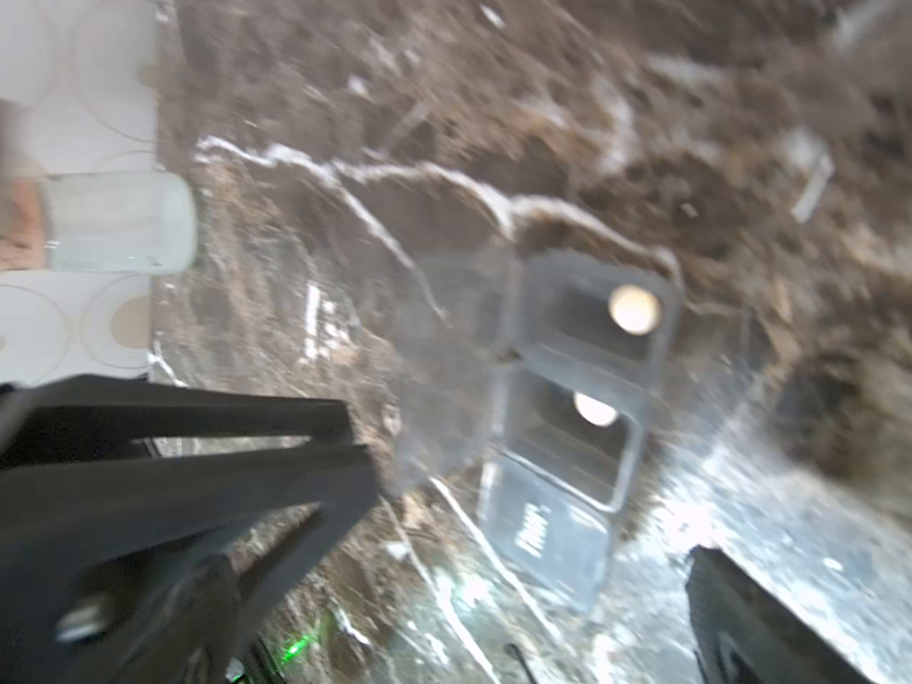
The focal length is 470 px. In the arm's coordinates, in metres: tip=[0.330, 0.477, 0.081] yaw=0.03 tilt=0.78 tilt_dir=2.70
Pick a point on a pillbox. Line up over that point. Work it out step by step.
Pillbox: at (579, 400)
Going straight down, the gripper lands at: (590, 477)
Gap right in the picture ≈ -0.007 m
Gap up in the picture ≈ 0.018 m
Picture right, in the arm's axes = (cos(yaw), sin(yaw)) = (cos(0.03), sin(0.03)) = (1.000, 0.030)
Picture up, in the arm's axes = (-sin(yaw), cos(yaw)) = (-0.030, 1.000)
Move = gap right × picture right + gap up × picture up = -0.007 × (1.000, 0.030) + 0.018 × (-0.030, 1.000) = (-0.008, 0.018) m
New position = tip + move = (0.330, 0.477) + (-0.008, 0.018) = (0.322, 0.495) m
Length of the move = √((-0.008)² + 0.018²) = 0.01970 m
Already lined up (within 0.02 m)? 0.01970 < 0.02, so yes
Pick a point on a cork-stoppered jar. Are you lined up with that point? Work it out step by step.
Cork-stoppered jar: at (108, 220)
Going straight down, the gripper lands at: (590, 477)
Gap right in the picture ≈ -0.291 m
Gap up in the picture ≈ 0.072 m
Picture right, in the arm's axes = (cos(yaw), sin(yaw)) = (cos(0.03), sin(0.03)) = (1.000, 0.030)
Picture up, in the arm's axes = (-sin(yaw), cos(yaw)) = (-0.030, 1.000)
Move = gap right × picture right + gap up × picture up = -0.291 × (1.000, 0.030) + 0.072 × (-0.030, 1.000) = (-0.293, 0.063) m
New position = tip + move = (0.330, 0.477) + (-0.293, 0.063) = (0.037, 0.540) m
Length of the move = √((-0.293)² + 0.063²) = 0.300 m
Lined up (within 0.02 m)? 0.300 ≥ 0.02, so no
